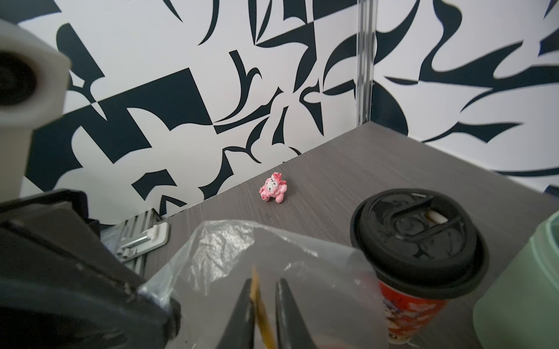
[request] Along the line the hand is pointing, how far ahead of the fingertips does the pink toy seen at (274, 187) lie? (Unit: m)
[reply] Along the gripper's pointing direction, the pink toy seen at (274, 187) lies ahead of the fingertips by 0.331 metres.
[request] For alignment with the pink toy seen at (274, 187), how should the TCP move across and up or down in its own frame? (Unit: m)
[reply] To center the pink toy seen at (274, 187) on the tool axis, the gripper moves 0.009 metres right and 0.135 metres down.
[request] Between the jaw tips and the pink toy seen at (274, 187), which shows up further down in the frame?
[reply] The jaw tips are further down in the frame.
